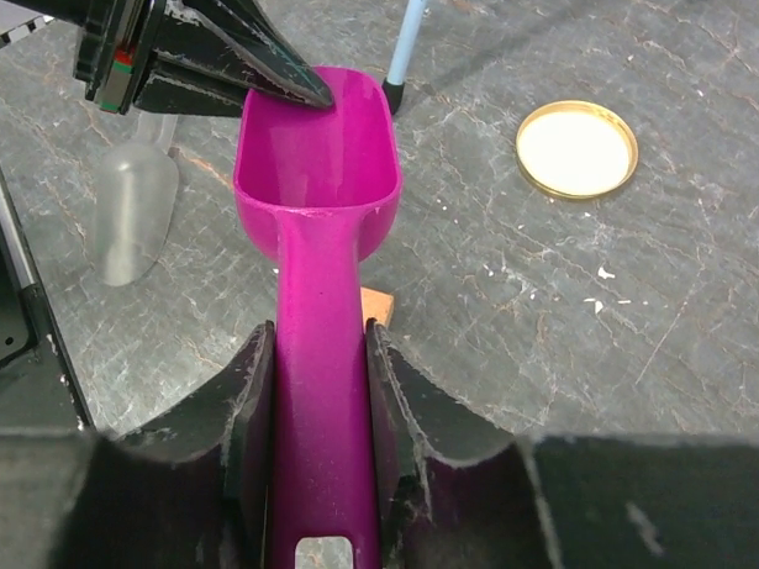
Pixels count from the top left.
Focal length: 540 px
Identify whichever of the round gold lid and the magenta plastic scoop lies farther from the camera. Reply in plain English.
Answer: That's the round gold lid.
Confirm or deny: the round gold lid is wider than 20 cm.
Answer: No
